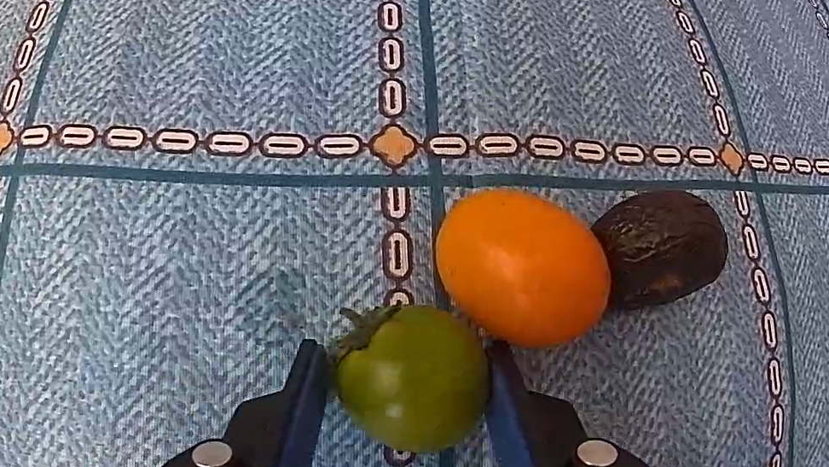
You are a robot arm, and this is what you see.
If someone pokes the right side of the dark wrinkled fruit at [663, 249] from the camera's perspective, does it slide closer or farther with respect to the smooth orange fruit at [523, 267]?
closer
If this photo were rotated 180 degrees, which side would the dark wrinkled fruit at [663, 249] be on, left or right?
left
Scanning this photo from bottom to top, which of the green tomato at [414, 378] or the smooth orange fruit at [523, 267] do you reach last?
the smooth orange fruit
